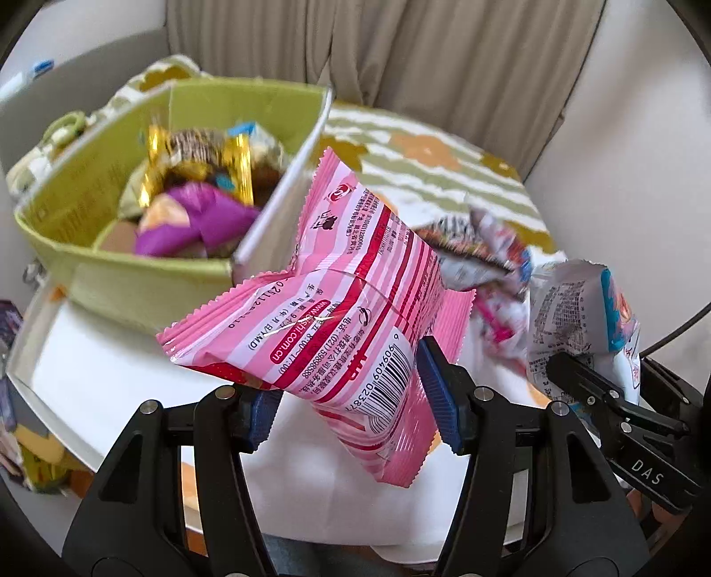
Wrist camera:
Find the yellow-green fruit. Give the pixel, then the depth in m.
I can't find the yellow-green fruit in this picture.
